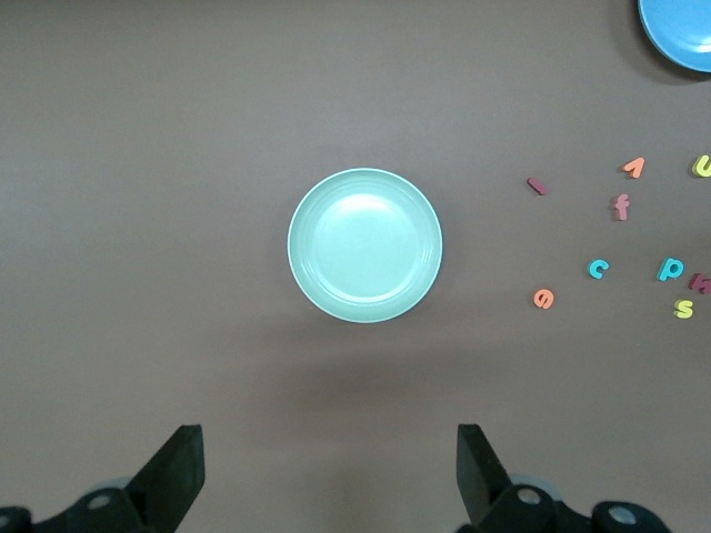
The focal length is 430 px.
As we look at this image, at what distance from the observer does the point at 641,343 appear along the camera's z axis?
1.908 ft

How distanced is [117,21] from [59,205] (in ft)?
0.823

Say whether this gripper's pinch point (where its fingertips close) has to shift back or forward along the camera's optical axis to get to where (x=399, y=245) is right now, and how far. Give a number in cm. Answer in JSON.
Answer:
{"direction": "forward", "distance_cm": 40.2}

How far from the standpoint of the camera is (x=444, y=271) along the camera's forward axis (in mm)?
575

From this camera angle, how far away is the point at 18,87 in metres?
0.555

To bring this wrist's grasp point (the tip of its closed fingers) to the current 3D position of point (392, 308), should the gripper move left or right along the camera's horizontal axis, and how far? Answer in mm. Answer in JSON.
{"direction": "right", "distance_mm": 54}

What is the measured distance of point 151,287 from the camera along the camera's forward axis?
1.926ft

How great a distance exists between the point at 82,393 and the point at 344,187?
475 millimetres

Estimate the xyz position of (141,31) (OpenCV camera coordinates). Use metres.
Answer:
(-0.276, -0.305, 0.542)

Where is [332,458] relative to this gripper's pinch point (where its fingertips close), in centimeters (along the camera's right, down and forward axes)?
(-2.7, 20.5, 45.0)

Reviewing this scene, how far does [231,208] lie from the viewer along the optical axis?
1.870 ft

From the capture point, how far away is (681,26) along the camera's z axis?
20.53 inches

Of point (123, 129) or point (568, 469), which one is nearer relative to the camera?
point (123, 129)

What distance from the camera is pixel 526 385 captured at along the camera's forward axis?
59.4cm

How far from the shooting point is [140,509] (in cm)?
11.1

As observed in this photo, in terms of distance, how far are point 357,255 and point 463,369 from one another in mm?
215

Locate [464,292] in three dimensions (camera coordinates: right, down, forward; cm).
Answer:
(14.2, 2.8, 57.8)

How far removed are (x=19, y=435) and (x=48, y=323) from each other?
17.8 centimetres

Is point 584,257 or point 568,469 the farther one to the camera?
point 568,469

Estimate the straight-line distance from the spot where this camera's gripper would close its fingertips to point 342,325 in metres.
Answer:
0.424

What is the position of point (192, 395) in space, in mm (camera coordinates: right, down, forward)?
(-235, 176, 606)

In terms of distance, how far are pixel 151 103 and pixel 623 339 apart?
702 millimetres

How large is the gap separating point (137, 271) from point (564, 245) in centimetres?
57.6

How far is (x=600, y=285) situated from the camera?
0.572 meters

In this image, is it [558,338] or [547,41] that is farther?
[558,338]
